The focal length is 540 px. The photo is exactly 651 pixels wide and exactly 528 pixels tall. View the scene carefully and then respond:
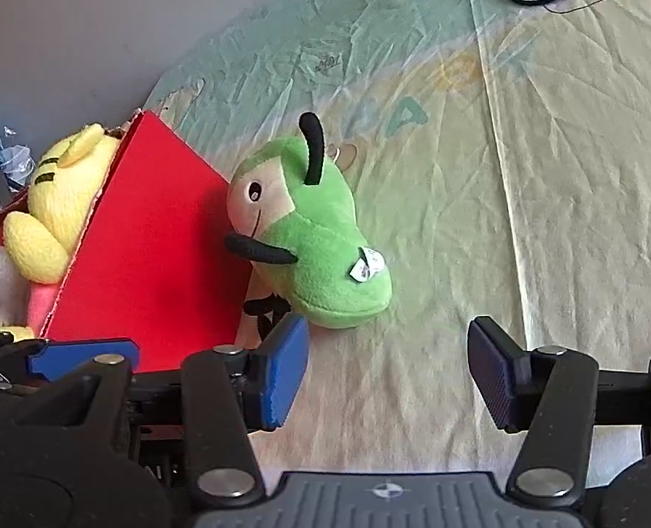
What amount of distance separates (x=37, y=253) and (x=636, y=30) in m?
0.38

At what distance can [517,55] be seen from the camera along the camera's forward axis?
0.34 m

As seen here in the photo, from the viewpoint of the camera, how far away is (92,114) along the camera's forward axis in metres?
0.94

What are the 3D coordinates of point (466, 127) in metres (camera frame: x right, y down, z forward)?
(0.090, -0.087, 0.333)

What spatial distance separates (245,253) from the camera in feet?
0.87

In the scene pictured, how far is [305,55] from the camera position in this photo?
0.54 meters

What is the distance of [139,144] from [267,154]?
0.09 meters

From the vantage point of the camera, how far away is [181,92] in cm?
70.4

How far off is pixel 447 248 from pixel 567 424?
22.9 cm

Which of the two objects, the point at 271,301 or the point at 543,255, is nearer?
the point at 543,255

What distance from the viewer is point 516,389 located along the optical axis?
0.10 m

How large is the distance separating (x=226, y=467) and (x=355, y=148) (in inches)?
13.78

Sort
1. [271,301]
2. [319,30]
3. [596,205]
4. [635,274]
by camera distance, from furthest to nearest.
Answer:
[319,30]
[271,301]
[596,205]
[635,274]

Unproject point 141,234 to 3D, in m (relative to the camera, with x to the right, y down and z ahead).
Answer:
(-0.113, -0.015, 0.319)

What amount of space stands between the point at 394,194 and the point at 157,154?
0.515 feet

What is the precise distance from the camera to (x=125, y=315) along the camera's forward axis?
0.982ft

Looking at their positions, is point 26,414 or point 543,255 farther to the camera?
point 543,255

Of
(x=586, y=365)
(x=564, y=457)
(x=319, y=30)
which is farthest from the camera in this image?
(x=319, y=30)

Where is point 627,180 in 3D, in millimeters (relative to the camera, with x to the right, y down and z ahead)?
(150, -39, 239)

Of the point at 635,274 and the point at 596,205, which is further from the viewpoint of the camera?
the point at 596,205

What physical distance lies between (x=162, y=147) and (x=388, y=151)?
155 millimetres

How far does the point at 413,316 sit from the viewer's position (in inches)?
11.23

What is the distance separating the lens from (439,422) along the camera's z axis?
245 millimetres
